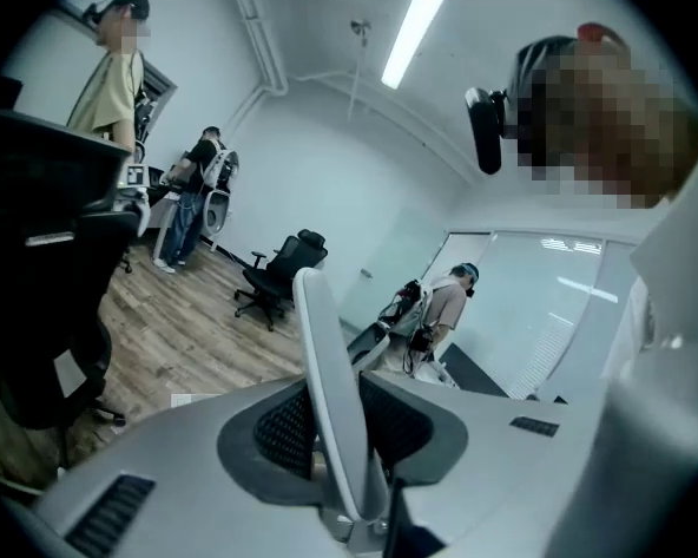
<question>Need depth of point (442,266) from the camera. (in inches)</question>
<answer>Looks like 100.7 inches.</answer>
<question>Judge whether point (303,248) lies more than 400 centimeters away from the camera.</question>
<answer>No.</answer>
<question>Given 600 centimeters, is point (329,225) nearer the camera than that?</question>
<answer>Yes.</answer>
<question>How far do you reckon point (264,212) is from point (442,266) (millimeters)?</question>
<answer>Around 2916 millimeters.</answer>
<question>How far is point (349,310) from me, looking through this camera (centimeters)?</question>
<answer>303.5 centimeters, roughly.</answer>
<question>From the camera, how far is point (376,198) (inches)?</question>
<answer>The depth is 107.6 inches.</answer>
